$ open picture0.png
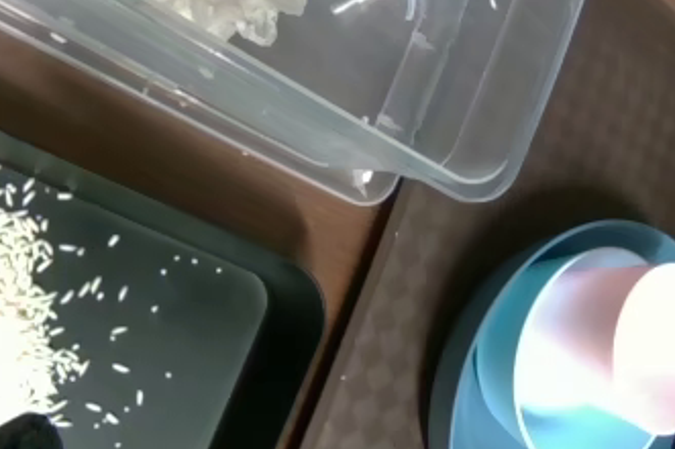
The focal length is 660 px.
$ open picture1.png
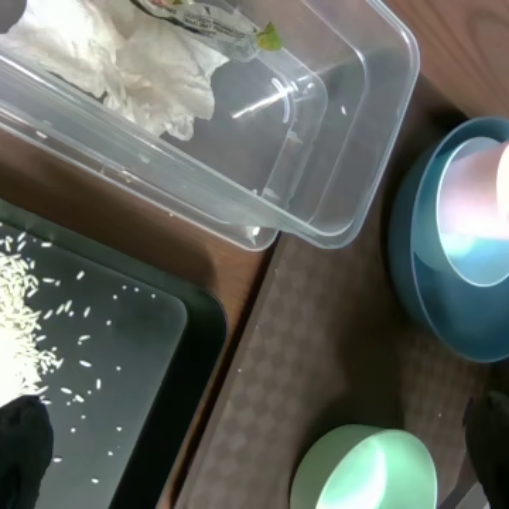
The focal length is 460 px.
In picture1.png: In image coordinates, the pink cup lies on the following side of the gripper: right.
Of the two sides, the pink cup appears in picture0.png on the right.
